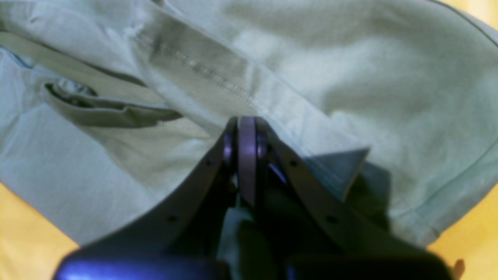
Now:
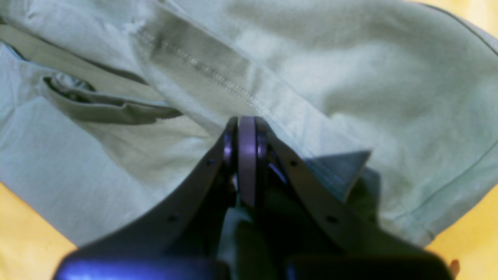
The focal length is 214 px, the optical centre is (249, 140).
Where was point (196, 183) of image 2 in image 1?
on the gripper
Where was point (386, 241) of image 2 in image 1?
on the gripper
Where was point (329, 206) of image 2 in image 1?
on the gripper
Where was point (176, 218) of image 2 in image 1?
on the gripper
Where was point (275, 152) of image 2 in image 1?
on the gripper
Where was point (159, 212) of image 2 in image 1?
on the gripper
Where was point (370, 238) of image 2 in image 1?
on the gripper
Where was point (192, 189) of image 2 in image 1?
on the gripper
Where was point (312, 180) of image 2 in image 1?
on the gripper
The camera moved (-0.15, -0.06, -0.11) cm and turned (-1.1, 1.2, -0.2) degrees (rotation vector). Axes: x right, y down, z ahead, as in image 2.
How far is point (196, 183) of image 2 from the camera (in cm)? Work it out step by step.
Same point in image 1: it moves with the camera, so can't triangulate
Depth ≈ 7.2 cm
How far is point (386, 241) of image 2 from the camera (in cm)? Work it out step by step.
Same point in image 1: it moves with the camera, so can't triangulate
Depth ≈ 5.1 cm
